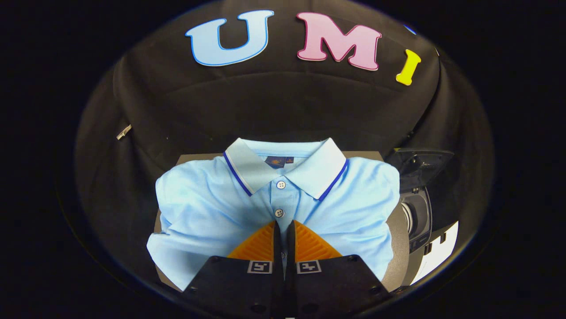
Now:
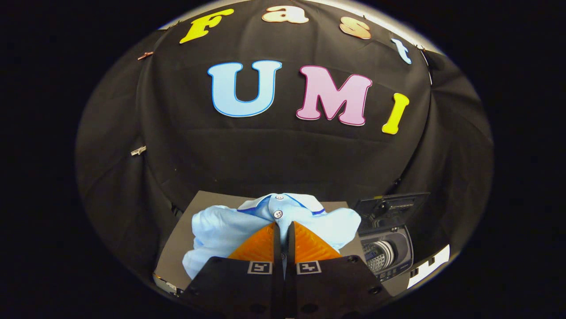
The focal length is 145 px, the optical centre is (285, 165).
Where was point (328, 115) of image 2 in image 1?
[336, 57]
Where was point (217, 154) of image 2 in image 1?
[208, 111]
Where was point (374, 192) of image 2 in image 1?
[386, 143]
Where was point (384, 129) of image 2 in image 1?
[398, 78]
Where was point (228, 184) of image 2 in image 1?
[226, 141]
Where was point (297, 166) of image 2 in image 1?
[303, 113]
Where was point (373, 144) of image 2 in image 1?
[388, 91]
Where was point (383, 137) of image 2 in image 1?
[398, 85]
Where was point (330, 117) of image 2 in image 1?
[338, 58]
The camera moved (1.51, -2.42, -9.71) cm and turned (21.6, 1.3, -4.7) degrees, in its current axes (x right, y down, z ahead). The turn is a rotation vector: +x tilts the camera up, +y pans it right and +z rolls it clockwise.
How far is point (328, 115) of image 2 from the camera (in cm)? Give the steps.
In image 1: (336, 57)
Lens distortion: too large to triangulate
Depth ≈ 62.6 cm
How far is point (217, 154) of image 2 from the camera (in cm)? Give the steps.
In image 1: (208, 111)
Lens distortion: too large to triangulate
Depth ≈ 70.5 cm
